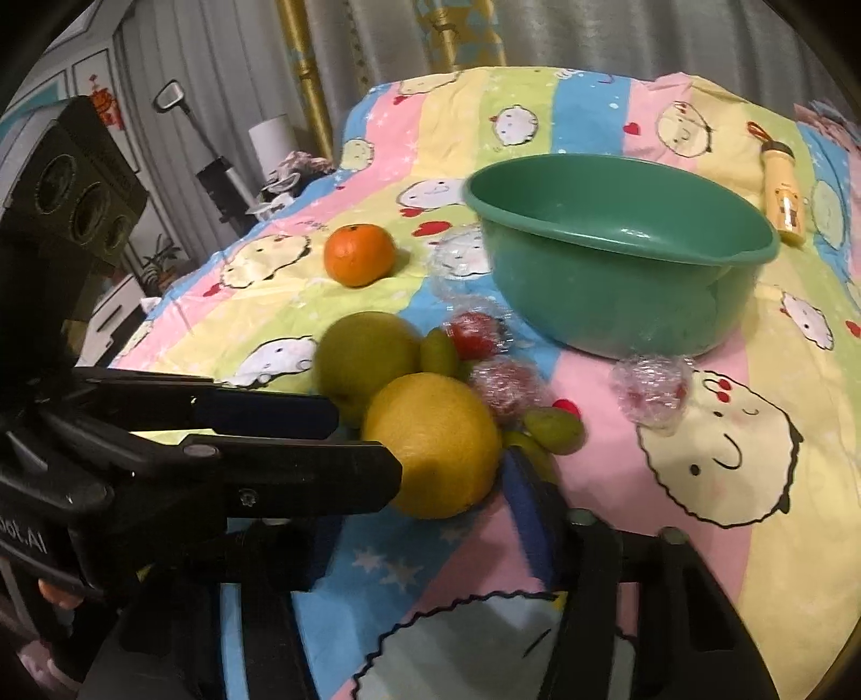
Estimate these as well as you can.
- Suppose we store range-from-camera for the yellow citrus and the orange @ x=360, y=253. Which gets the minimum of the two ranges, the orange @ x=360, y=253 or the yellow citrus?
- the yellow citrus
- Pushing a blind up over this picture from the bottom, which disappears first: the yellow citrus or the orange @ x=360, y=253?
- the yellow citrus
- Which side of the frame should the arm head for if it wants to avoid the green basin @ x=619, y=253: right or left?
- left
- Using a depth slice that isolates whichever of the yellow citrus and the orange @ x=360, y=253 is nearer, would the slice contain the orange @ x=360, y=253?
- no
